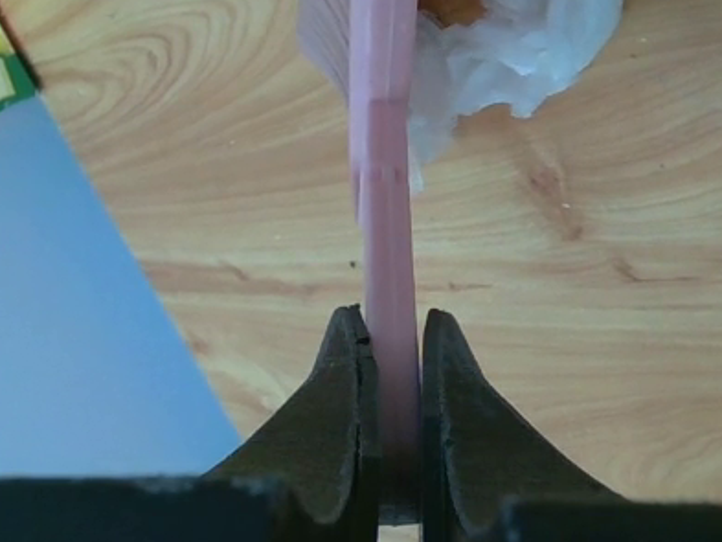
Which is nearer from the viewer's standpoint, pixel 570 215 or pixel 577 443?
pixel 570 215

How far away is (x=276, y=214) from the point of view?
0.353m

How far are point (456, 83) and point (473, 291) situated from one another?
3.77 inches

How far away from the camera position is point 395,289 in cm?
11.0

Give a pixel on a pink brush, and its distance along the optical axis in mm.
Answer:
[383,2], 106 mm

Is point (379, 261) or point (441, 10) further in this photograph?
point (441, 10)

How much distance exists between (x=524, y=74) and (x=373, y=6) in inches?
4.07

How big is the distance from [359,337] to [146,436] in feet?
1.581

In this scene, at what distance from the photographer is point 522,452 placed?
0.271 ft

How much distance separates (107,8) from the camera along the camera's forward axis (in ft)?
1.167

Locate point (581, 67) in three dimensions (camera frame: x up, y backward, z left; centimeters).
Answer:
(5.1, -19.3, -5.5)

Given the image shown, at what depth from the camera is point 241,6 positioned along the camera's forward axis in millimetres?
289

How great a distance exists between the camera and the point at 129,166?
0.429m

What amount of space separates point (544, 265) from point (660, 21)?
9.5 centimetres

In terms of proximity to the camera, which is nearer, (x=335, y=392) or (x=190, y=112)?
(x=335, y=392)

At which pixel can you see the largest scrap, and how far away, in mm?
(541,10), 186 mm

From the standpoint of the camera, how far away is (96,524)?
0.110ft

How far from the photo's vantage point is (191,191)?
1.300 feet

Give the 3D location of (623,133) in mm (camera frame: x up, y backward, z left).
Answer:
(37, -208, -71)
